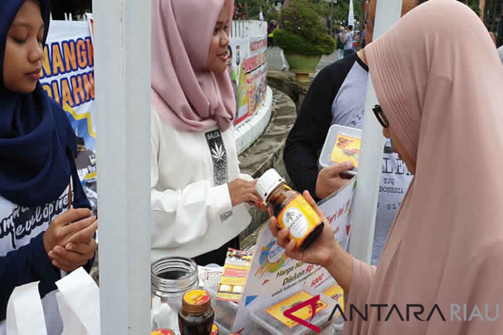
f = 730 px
From the plastic container with packets at (341, 148), how far is the white jar lid at (268, 183) in cm? Answer in JSON.
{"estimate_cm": 32}

If I drew a straight line from the small bottle of honey at (289, 209) to the spot at (167, 13), how long would it be in cm? Answer in JSON.
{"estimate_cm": 81}

Work out how far the plastic container with packets at (341, 148) is from the camera's viewpoint. (in cm) Answer in JSON.
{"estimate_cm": 163}

Does the camera see the spot at (444, 196) from a shorter distance than the white jar lid at (268, 183)? Answer in JSON.
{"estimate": true}

Find the depth of the small bottle of honey at (289, 209). (in cm) Answer in JSON.
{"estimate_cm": 132}

What distance separates the spot at (444, 196) from the spot at (353, 104) in cm? Answer in JSON.
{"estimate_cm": 89}

Tell me the distance from the viewpoint to the spot at (449, 39). (in cm) Answer in JSON.
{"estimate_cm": 120}

Find the depth of the spot at (353, 104). (in cm) Answer in JSON.
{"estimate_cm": 203}

